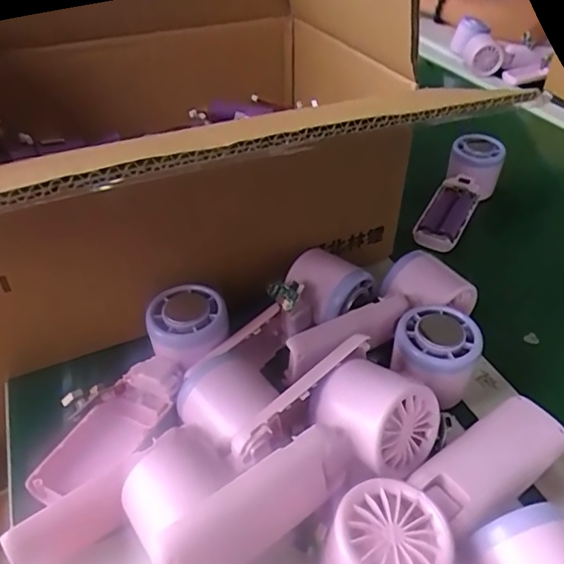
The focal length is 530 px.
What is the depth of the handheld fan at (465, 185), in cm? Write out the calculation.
Opposite edges: (487, 134), (433, 250)
Physical size ≈ 13.8 cm
Size in pixels = √((487 − 433)² + (250 − 134)²) = 128 px
Depth = focal length × physical size ÷ size in pixels = 530 × 13.8 ÷ 128 = 57.1 cm
